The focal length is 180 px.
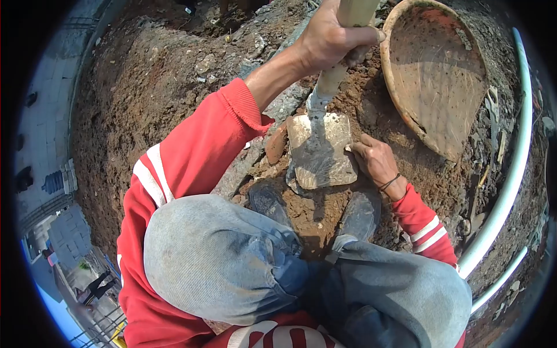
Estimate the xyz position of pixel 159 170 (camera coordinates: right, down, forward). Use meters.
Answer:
(-0.126, -0.006, 0.140)

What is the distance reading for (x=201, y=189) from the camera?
0.612 feet

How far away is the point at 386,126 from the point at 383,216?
0.897ft

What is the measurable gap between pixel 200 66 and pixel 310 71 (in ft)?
1.646

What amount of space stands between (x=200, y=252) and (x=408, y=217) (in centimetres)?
37.1

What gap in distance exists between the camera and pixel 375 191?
0.431 metres

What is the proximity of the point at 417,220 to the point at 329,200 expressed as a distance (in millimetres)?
257

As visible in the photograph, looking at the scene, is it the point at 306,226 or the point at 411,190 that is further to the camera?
the point at 306,226

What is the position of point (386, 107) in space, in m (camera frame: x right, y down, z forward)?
(0.272, -0.190, 0.416)

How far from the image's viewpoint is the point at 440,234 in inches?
10.37

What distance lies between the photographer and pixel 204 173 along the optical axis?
0.565 ft

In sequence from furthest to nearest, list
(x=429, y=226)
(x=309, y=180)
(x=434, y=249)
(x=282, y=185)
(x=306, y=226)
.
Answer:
(x=306, y=226) → (x=282, y=185) → (x=309, y=180) → (x=429, y=226) → (x=434, y=249)

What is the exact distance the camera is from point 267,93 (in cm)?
17.7

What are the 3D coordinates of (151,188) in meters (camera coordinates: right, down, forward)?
(-0.133, 0.012, 0.136)

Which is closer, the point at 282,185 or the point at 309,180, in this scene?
the point at 309,180

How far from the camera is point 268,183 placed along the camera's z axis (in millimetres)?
481

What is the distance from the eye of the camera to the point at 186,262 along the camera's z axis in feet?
0.291

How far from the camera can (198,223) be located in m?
0.114

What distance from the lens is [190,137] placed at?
0.154m

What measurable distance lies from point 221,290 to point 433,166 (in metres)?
0.602

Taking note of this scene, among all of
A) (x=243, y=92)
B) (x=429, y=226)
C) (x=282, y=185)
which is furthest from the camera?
(x=282, y=185)

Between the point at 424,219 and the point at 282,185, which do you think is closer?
the point at 424,219

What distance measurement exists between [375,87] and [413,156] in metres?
0.228
